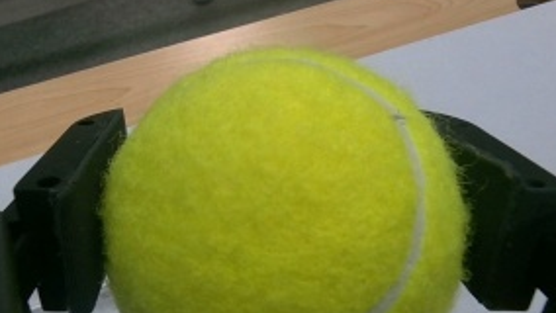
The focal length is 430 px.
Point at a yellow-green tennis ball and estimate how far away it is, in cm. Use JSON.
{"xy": [284, 218], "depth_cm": 6.9}
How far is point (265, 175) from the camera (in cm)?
7.0
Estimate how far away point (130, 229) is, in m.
0.08
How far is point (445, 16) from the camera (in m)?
0.41
